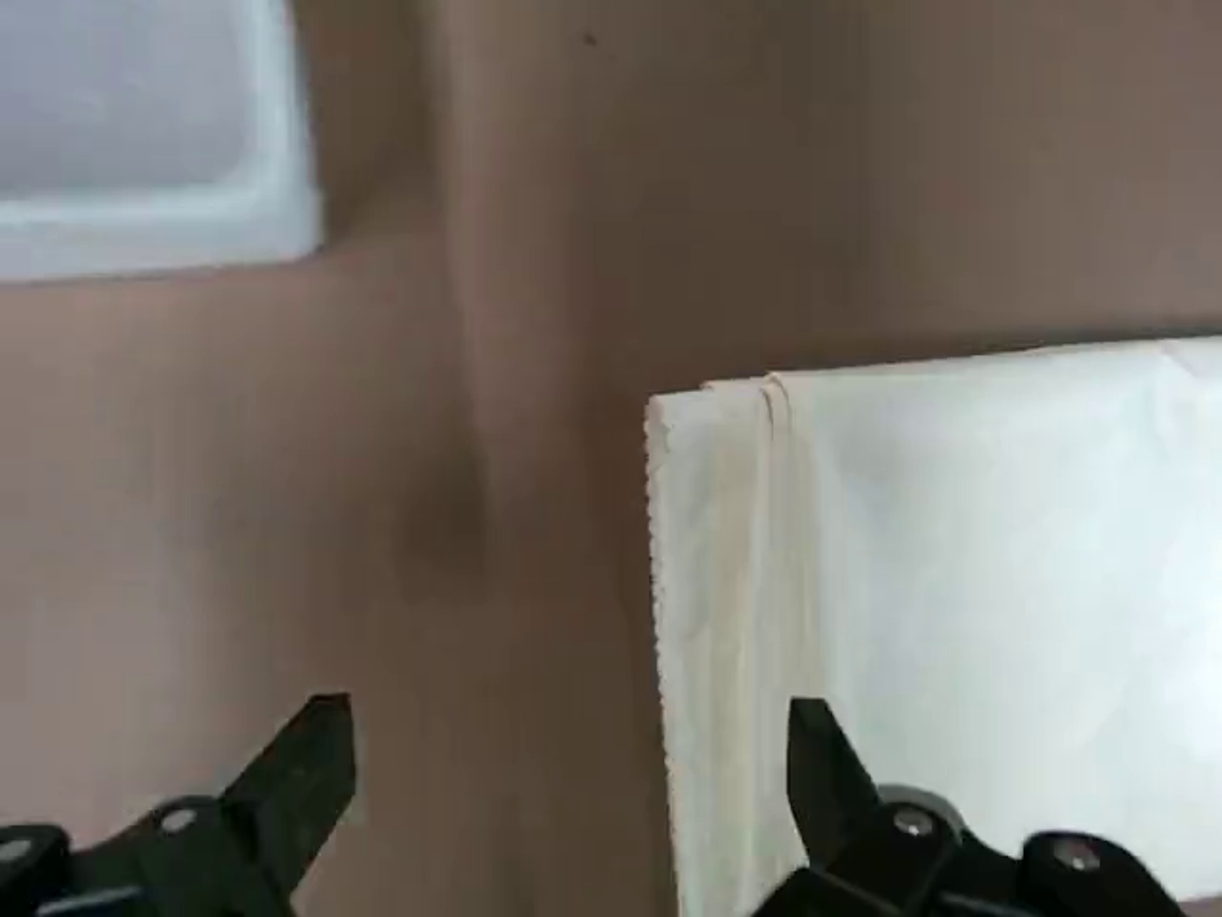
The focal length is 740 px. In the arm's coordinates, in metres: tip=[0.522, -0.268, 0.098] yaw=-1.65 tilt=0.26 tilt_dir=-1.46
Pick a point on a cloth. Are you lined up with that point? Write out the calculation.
Cloth: pixel (965, 553)
Spot straight below the gripper: (522, 596)
Error right in the picture: about 0.161 m
Error up in the picture: about 0.011 m
Picture right, in the arm's axes = (cos(yaw), sin(yaw)) = (cos(-1.65), sin(-1.65)) = (-0.079, -0.997)
Picture up, in the arm's axes = (-sin(yaw), cos(yaw)) = (0.997, -0.079)
Move = error right * picture right + error up * picture up = 0.161 * (-0.079, -0.997) + 0.011 * (0.997, -0.079) = (-0.002, -0.161) m
New position = tip + move = (0.522, -0.268) + (-0.002, -0.161) = (0.520, -0.429) m
Distance to move = sqrt((-0.002)^2 + (-0.161)^2) = 0.161 m
Lined up (within 0.02 m)? 0.161 >= 0.02, so no
